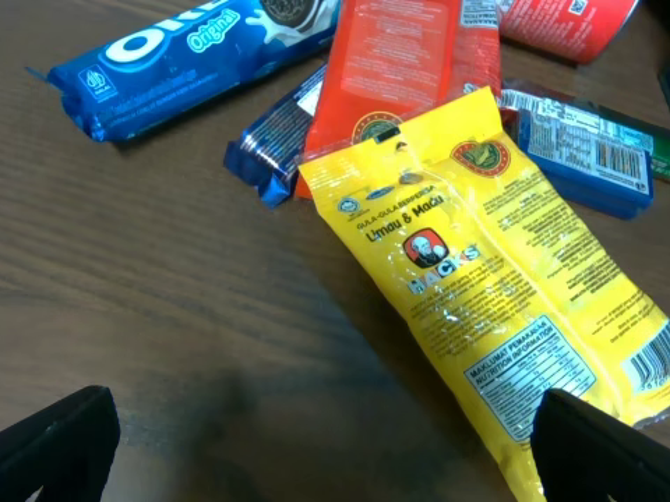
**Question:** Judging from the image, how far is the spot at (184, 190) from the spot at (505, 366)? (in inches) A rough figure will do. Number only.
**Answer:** 6

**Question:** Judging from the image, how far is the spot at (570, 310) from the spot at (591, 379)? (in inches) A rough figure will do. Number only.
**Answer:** 1

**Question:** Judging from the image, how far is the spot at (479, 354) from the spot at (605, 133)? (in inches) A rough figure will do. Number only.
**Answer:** 7

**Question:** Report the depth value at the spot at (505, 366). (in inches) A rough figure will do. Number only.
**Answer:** 7

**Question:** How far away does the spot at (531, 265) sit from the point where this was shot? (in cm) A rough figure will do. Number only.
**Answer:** 19

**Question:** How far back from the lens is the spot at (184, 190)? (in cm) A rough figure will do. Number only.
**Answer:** 22

